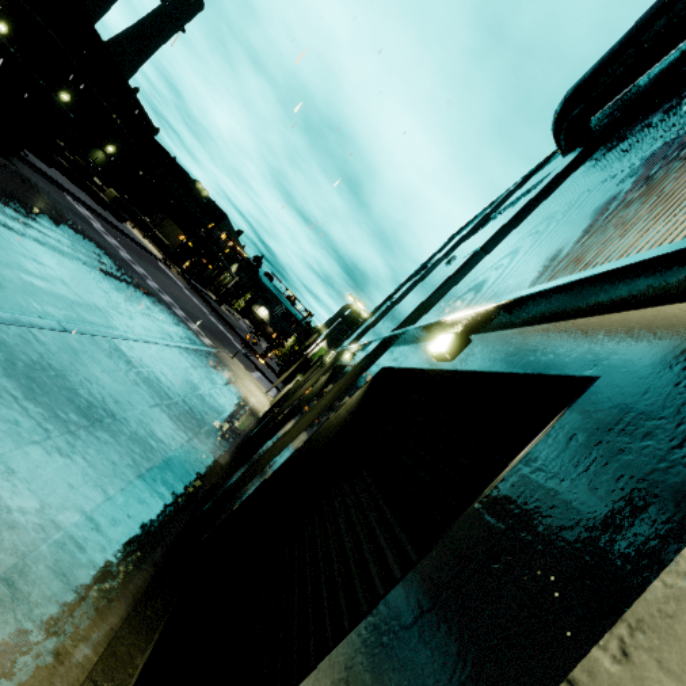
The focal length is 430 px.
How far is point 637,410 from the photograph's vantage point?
158 centimetres

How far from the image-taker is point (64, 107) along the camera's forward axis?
868 inches

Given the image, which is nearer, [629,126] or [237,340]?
[629,126]

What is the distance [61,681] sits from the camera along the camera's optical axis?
378 cm

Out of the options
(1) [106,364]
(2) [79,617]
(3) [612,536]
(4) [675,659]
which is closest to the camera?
(4) [675,659]

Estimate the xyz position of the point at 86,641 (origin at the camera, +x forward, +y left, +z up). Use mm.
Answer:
(4271, 2577, -3001)

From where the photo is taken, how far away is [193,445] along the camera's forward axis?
11.2 m

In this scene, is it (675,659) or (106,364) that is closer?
(675,659)

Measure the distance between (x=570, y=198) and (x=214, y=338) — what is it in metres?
33.4

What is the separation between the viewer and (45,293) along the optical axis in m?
11.8

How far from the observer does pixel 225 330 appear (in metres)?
52.7

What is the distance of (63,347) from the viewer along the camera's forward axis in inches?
365

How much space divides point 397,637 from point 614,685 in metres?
0.99

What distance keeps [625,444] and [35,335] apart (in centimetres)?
1013

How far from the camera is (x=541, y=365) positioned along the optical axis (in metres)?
2.50

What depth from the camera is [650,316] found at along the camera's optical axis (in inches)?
80.7

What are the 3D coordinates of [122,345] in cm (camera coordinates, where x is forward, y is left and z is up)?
(1292, 660, -7)

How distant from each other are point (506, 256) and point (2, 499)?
281 inches

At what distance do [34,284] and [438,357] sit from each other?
472 inches

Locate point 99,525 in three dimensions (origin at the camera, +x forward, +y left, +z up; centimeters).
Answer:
(580, 330, -247)

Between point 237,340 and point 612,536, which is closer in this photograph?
point 612,536

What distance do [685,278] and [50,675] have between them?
5.46 meters

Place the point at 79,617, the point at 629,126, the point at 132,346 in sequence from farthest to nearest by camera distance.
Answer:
the point at 132,346, the point at 629,126, the point at 79,617
